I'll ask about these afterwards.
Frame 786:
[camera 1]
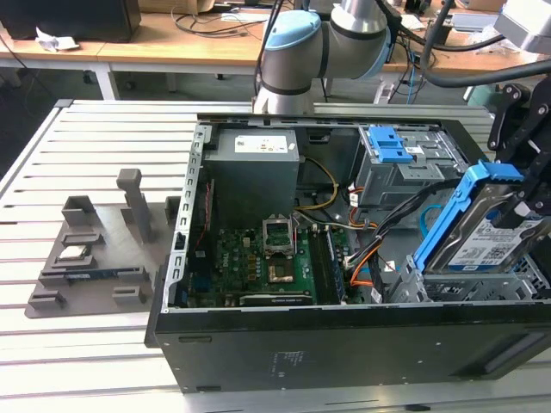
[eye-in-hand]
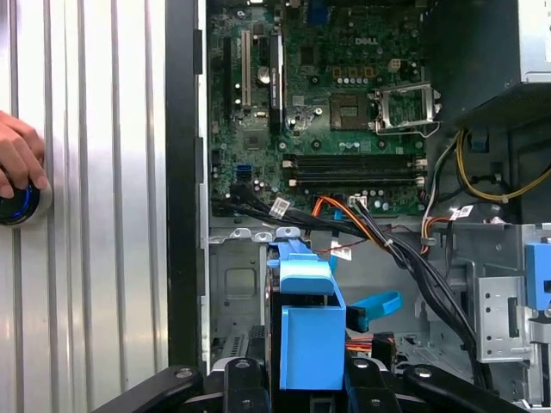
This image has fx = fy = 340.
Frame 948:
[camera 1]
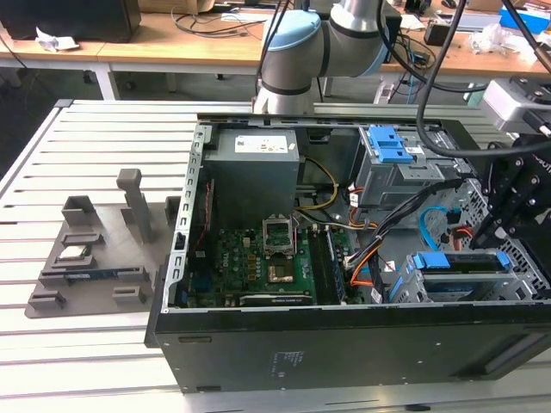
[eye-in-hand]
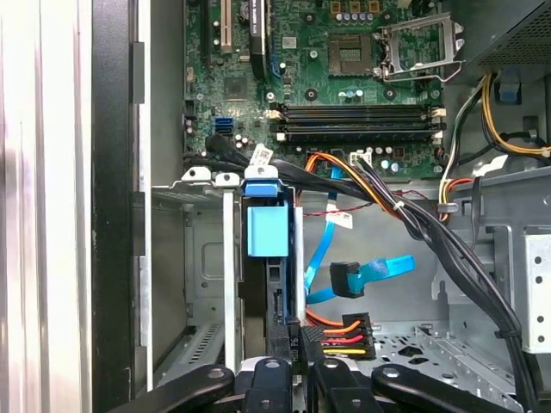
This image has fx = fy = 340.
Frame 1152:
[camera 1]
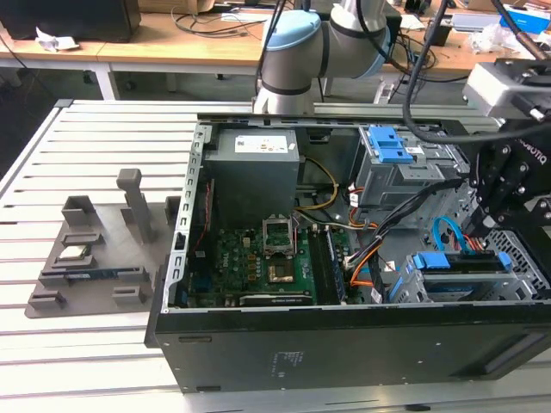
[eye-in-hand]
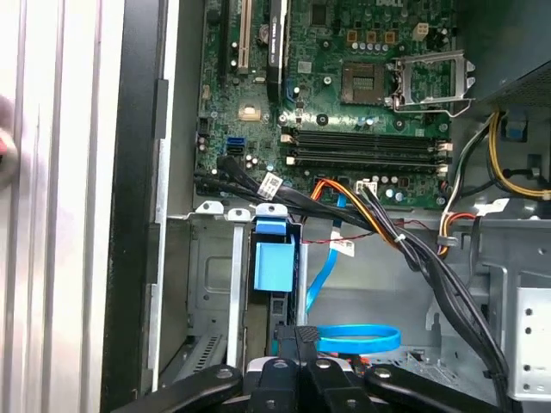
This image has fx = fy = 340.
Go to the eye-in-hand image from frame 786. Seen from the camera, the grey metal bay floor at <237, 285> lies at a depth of 39.6 centimeters.
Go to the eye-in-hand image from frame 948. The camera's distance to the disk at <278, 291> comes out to 18.4 centimeters.
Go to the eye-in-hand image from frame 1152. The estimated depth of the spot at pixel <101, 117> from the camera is 35.2 centimeters.
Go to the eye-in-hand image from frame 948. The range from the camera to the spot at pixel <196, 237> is 33.3 centimeters.
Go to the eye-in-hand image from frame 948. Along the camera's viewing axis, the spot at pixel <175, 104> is 28.8 centimeters out.
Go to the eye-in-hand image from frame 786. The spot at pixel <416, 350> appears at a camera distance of 36.9 centimeters.
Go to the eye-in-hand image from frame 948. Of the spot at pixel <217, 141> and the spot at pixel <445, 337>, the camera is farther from the spot at pixel <445, 337>.
